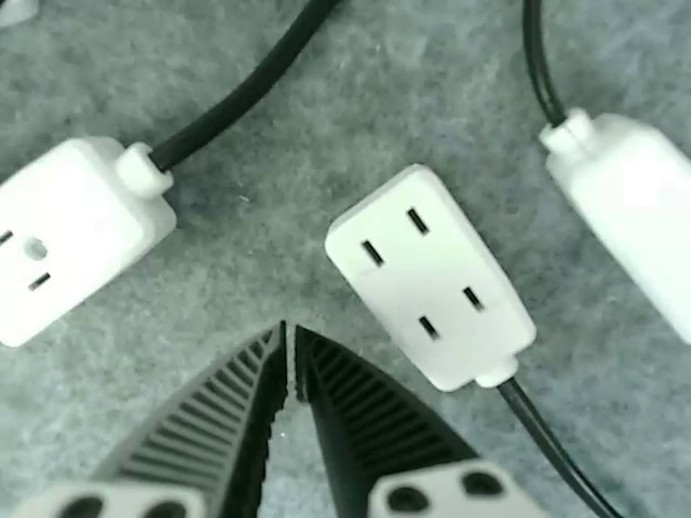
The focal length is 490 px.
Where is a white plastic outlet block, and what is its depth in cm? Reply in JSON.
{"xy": [431, 280], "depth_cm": 10.9}
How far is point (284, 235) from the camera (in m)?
0.128
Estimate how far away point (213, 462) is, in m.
0.079
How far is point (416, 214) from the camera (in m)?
0.106
